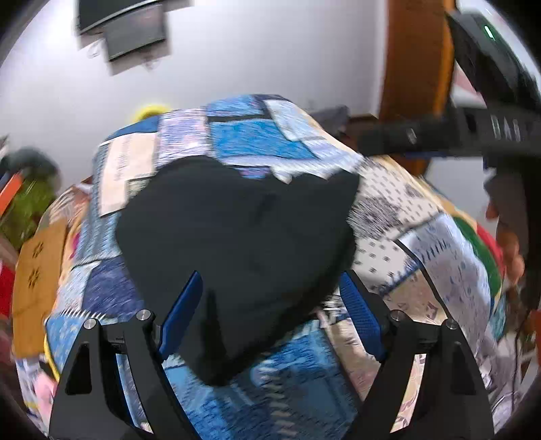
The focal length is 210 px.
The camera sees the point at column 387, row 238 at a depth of 10.1 in.
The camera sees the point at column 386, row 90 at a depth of 59.7 in.
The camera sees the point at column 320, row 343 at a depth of 7.0 in.
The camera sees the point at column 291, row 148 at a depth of 21.9 in.
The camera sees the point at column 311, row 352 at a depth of 6.7 in.
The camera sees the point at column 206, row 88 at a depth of 44.2 in.
